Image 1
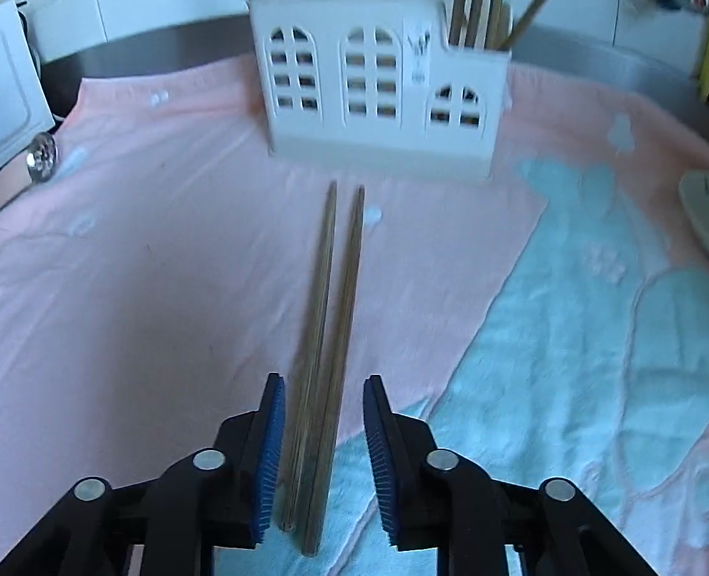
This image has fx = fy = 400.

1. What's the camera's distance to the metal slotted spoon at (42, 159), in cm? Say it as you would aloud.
thirty-four centimetres
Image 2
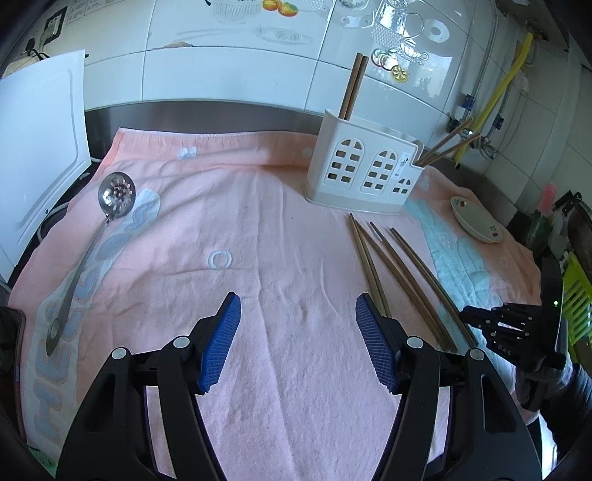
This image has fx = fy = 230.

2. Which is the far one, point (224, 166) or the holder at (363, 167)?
point (224, 166)
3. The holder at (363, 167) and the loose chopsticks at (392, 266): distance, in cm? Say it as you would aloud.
fifteen centimetres
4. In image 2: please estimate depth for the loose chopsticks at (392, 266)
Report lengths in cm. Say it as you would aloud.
twenty-nine centimetres
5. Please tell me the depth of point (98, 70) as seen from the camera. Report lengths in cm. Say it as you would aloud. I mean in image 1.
forty-four centimetres
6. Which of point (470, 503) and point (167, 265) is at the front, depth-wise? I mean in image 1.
point (470, 503)
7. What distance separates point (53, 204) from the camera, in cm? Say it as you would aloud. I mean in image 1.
thirty centimetres
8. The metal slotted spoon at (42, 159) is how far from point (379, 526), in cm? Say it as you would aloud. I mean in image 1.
forty-nine centimetres
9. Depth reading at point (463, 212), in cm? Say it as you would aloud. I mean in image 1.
twenty-seven centimetres
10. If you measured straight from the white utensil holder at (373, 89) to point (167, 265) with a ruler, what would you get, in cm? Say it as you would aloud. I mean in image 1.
nineteen centimetres
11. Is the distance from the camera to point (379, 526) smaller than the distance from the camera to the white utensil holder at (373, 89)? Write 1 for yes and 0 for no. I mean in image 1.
1
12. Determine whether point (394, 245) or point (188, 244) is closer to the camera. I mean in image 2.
point (188, 244)
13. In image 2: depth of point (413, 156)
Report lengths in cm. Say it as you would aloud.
thirty-two centimetres
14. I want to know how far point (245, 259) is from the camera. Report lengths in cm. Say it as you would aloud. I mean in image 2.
twenty-five centimetres
